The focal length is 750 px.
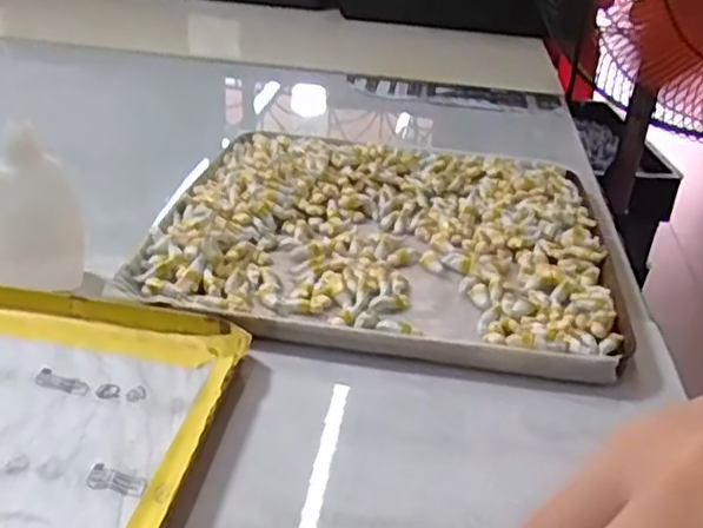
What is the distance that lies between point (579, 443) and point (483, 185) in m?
0.219

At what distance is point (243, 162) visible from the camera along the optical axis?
473mm

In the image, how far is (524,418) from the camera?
0.996 feet

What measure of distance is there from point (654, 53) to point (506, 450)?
0.510 metres

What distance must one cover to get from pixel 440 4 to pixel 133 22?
41.1cm

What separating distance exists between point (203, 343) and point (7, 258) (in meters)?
0.103

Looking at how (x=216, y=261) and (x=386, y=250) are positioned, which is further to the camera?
(x=386, y=250)

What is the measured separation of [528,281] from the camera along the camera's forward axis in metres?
0.384

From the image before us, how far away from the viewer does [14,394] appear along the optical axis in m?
0.286

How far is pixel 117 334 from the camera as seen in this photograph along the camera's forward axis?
12.82 inches

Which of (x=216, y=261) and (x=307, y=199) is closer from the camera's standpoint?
(x=216, y=261)

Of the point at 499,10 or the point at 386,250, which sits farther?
the point at 499,10

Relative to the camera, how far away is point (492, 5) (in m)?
0.850

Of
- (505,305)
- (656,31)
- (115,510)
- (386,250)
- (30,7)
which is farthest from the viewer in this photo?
(30,7)

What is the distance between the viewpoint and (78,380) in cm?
29.7

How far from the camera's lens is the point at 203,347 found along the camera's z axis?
32.2 cm

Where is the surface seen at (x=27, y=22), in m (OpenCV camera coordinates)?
(-0.446, -0.332, 1.030)

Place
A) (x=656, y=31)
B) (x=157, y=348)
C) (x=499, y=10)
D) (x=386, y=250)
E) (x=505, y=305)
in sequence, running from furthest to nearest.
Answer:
(x=499, y=10) → (x=656, y=31) → (x=386, y=250) → (x=505, y=305) → (x=157, y=348)

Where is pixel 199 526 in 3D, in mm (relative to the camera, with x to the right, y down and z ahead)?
(-49, 85, 242)

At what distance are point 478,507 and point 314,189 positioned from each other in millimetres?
235

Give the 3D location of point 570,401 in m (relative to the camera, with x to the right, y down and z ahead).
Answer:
(0.092, 0.058, 0.313)

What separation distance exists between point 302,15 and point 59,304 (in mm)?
685

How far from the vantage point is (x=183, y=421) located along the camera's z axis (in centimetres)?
28.2
